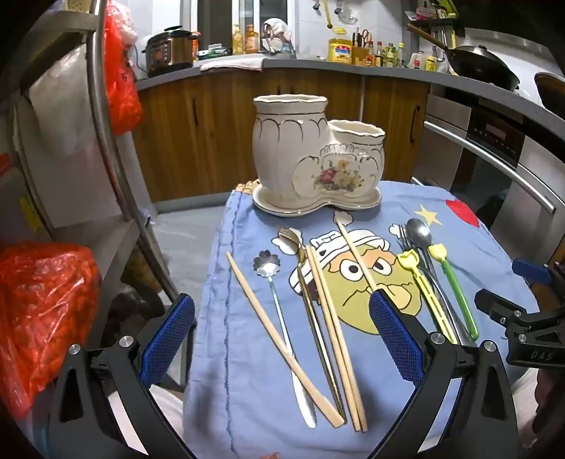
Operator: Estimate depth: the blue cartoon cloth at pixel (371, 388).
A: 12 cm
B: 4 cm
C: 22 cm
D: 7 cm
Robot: A: 12 cm
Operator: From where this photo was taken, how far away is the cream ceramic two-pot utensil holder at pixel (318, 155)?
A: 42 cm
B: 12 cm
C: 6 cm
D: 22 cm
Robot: D: 22 cm
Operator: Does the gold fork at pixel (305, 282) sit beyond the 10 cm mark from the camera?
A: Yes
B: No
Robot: A: Yes
